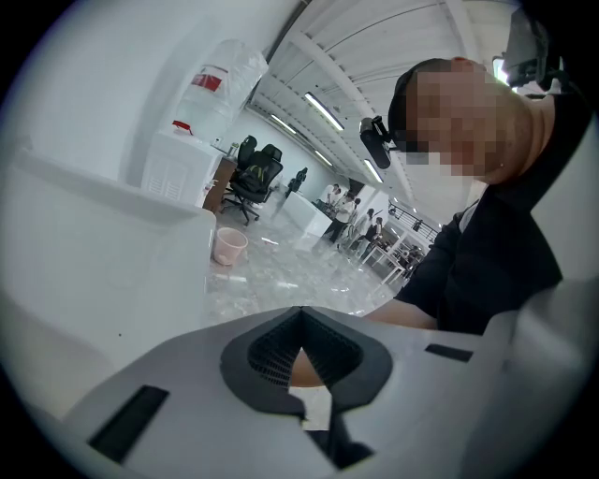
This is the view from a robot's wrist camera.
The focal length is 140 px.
Ranking the surface at (235,130) and the marble floor located at (280,272) by depth, the farther comes out as the surface at (235,130).
In this image, the depth of the surface at (375,245) is roughly 4.31m.
Seen from the camera, the surface at (326,248) lies at a depth of 3.38m.
Comparing the surface at (317,177) with the surface at (392,221), the object at greater depth is the surface at (317,177).
Seen from the camera, the surface at (363,145) lies at a depth of 3.57m.
A straight line from the surface at (392,221) to the surface at (363,145) would be 2.81m long.
